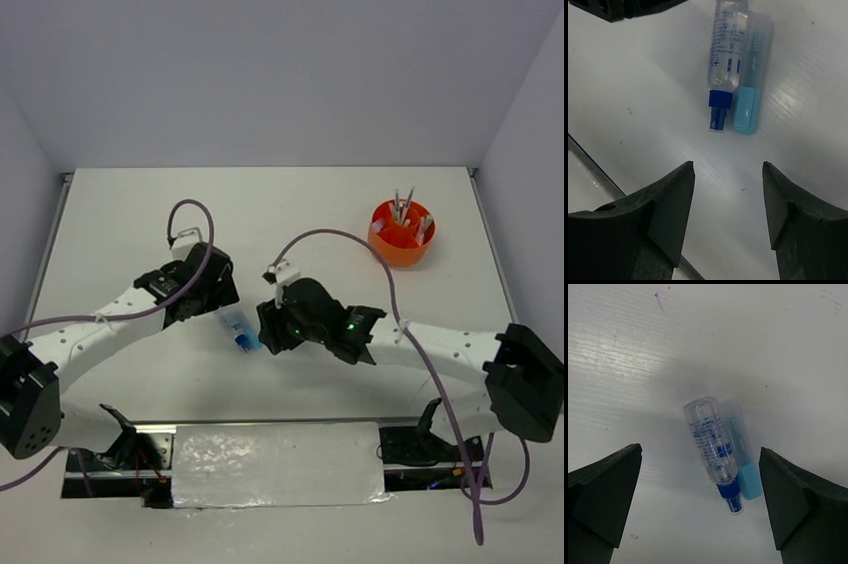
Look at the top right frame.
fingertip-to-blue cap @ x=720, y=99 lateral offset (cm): left by 1.0
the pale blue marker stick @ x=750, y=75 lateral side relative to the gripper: right
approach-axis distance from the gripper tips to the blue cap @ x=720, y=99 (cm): 8.8
